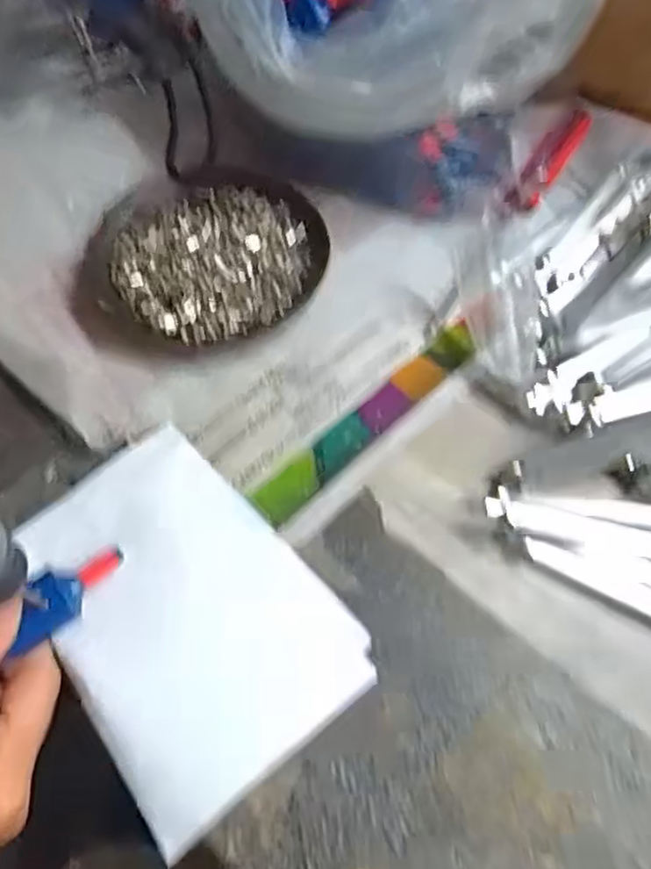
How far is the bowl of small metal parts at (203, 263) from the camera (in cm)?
33.5
